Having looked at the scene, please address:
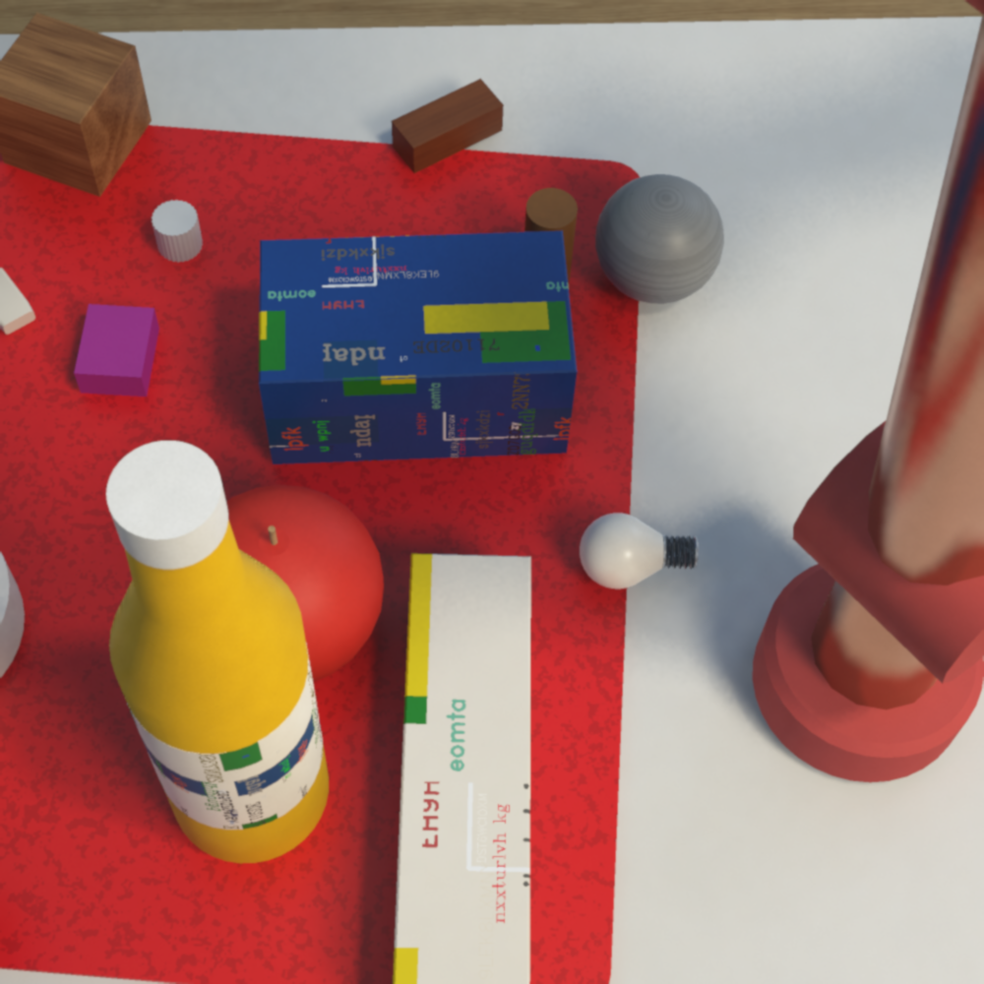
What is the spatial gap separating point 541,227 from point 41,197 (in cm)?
24.0

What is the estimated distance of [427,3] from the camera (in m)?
2.127

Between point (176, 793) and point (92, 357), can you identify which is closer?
point (176, 793)

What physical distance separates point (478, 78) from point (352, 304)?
20.4 cm

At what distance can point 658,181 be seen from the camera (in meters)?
0.725

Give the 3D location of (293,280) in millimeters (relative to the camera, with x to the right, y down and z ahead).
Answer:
(-81, -86, 682)

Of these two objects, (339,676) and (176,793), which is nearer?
(176,793)

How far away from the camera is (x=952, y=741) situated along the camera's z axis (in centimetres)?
65.1

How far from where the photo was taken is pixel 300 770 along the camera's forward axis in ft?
1.900

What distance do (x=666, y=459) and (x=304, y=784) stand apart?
225 mm

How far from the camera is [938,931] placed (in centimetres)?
62.5

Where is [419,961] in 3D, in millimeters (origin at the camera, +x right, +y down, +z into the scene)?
(-25, 161, 575)

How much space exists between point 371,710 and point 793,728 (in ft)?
0.536

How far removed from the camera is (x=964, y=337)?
0.394 m

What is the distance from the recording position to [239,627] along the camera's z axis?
1.606 ft

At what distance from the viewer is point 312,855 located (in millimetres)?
631

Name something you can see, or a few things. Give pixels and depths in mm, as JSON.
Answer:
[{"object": "block", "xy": [70, 103], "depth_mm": 742}]

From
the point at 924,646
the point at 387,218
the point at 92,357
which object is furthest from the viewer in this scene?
the point at 387,218
